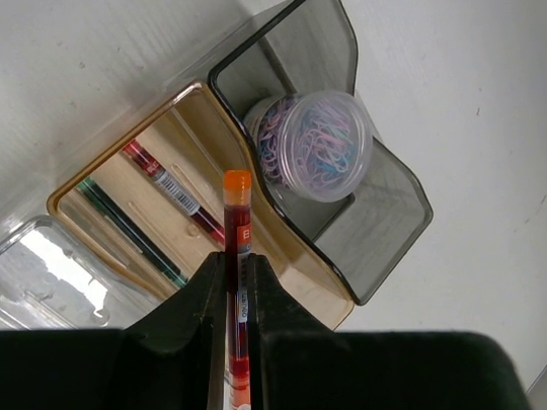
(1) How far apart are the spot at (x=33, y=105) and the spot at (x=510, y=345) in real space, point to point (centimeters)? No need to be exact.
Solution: 55 centimeters.
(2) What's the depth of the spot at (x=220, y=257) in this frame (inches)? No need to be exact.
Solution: 5 inches.
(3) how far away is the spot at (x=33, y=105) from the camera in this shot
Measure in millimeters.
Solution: 187 millimeters.
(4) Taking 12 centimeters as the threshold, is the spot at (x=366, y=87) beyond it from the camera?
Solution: Yep.
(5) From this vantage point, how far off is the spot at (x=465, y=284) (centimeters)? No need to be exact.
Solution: 41 centimeters.
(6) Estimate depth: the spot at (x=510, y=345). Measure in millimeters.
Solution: 491 millimeters.
